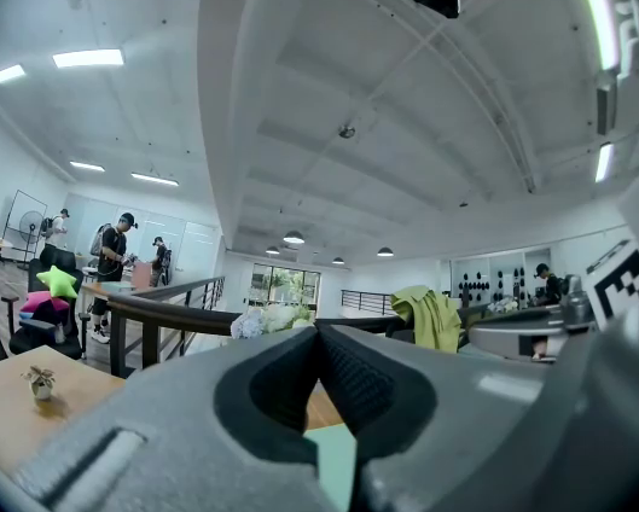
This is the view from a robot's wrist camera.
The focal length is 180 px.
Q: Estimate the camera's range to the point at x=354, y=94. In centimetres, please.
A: 182.6
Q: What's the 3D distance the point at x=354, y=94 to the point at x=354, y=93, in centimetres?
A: 1.7
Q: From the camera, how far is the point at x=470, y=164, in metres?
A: 2.793
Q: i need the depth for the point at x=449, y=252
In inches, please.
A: 193.6
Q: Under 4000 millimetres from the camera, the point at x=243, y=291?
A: No
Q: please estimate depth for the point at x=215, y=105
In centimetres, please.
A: 83.2
